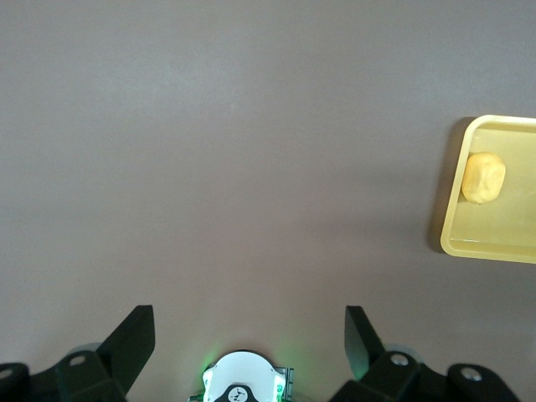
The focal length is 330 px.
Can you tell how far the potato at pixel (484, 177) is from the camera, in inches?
Roughly 22.1 in from the viewpoint.
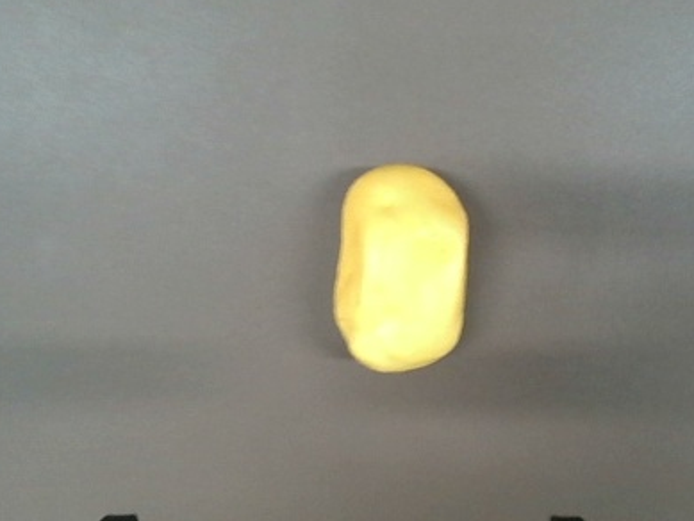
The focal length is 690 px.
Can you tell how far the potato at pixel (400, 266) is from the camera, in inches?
Roughly 11.2 in from the viewpoint.
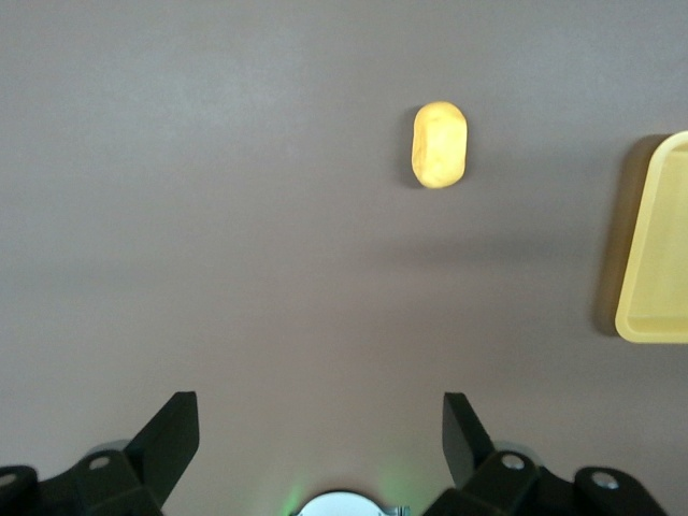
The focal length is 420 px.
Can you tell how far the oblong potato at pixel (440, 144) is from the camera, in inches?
Roughly 17.3 in from the viewpoint.
